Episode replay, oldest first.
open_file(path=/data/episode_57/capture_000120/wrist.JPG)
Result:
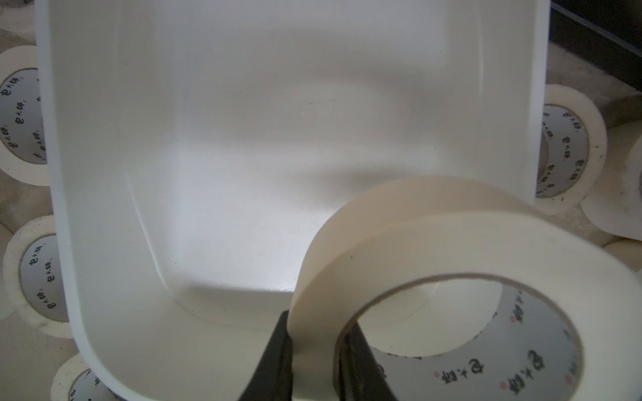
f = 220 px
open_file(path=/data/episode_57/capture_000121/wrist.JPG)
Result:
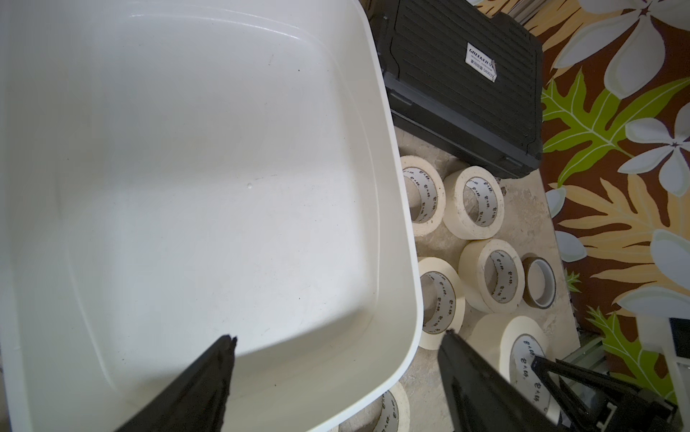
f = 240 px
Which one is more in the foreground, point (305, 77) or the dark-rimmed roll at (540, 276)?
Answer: Point (305, 77) is in front.
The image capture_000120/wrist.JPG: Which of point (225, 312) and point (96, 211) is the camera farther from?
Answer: Point (225, 312) is the more distant one.
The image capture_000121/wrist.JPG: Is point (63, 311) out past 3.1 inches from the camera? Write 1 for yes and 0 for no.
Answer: 1
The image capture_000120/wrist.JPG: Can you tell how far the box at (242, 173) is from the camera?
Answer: The depth is 9.3 inches.
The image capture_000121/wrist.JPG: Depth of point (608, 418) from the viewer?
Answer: 9.1 inches from the camera.
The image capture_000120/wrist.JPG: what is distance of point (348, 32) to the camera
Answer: I'd estimate 9.0 inches.
